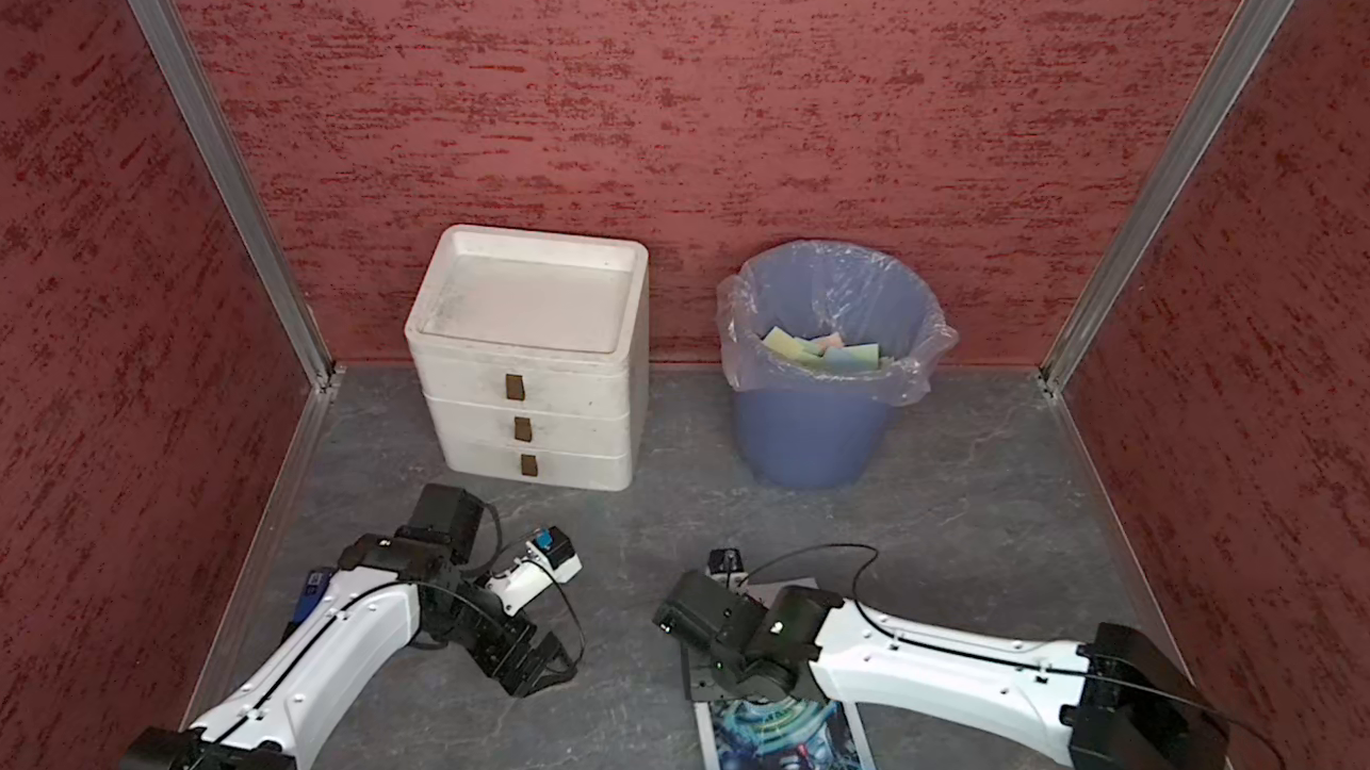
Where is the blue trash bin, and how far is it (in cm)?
(811, 429), 98.3 cm
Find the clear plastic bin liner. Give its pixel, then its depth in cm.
(810, 315), 106.3 cm
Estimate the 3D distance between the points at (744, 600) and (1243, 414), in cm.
66.2
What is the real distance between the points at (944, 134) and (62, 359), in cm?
99.7
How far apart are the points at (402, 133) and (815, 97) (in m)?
0.51
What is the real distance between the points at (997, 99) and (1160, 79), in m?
0.19
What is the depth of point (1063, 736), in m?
0.46
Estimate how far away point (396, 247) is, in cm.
109.3
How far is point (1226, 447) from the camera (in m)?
0.91
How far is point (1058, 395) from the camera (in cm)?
127.5
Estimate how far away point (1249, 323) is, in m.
0.88
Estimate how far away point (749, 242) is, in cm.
107.9
